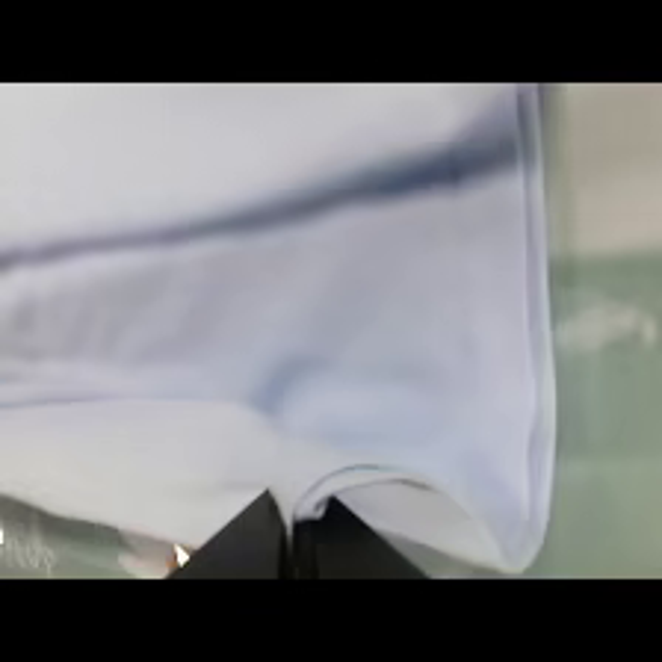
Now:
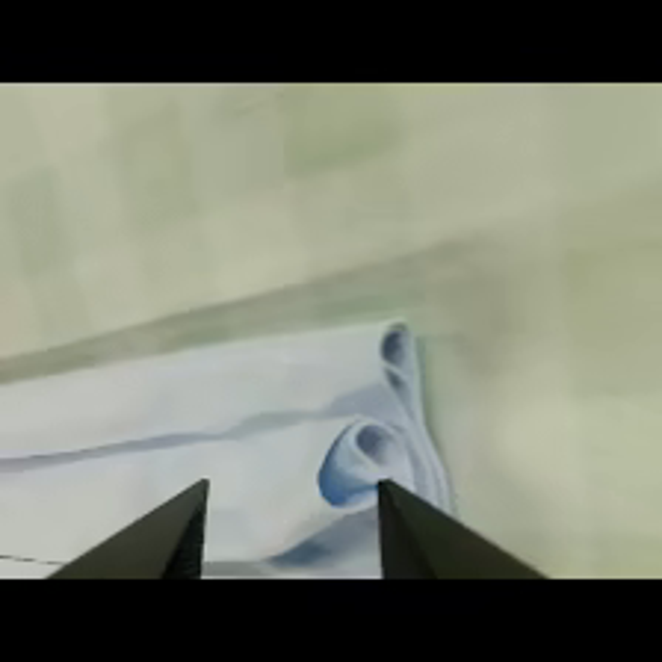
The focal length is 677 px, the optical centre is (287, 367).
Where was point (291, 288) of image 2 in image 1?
out of view
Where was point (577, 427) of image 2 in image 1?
out of view
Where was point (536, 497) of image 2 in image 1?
out of view
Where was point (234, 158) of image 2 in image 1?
out of view
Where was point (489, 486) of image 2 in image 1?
out of view
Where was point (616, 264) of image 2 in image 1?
out of view
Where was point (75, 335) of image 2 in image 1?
out of view
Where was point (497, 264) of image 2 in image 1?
out of view
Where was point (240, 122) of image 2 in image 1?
out of view
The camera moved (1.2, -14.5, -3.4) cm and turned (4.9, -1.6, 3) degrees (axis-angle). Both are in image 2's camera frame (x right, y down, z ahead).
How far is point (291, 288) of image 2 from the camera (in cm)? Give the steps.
Same point in image 1: out of view, so can't triangulate
Depth by eye ≈ 22.9 cm
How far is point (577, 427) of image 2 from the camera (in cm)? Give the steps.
Same point in image 1: out of view, so can't triangulate
Depth by eye ≈ 18.7 cm
